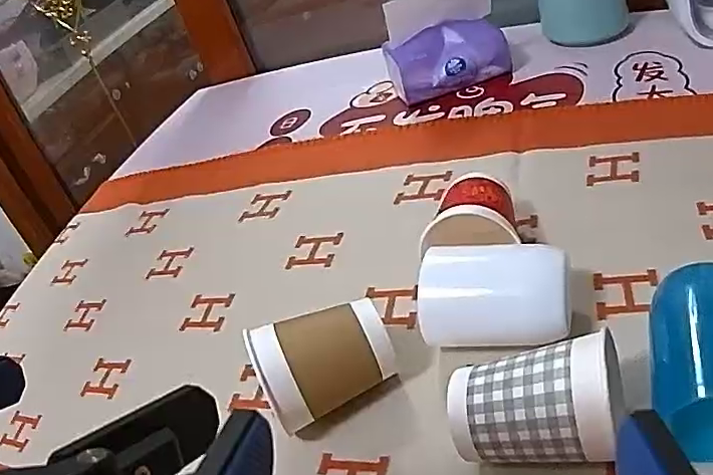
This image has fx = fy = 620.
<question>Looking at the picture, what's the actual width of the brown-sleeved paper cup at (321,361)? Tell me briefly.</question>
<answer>It measures about 5.9 centimeters.</answer>
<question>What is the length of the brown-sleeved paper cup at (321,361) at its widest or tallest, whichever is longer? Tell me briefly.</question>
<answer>Around 8.3 centimeters, longest side.</answer>
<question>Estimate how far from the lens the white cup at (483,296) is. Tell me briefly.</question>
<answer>36.9 centimeters, roughly.</answer>
